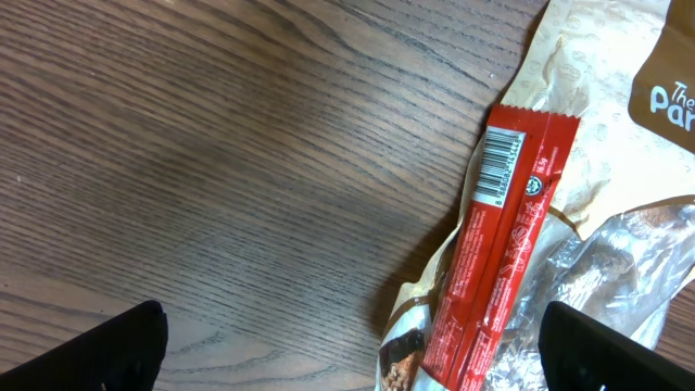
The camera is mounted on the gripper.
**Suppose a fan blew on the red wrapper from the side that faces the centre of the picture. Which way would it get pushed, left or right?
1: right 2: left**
1

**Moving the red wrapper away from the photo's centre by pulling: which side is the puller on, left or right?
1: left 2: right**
2

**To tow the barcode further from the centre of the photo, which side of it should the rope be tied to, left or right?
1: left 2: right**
2

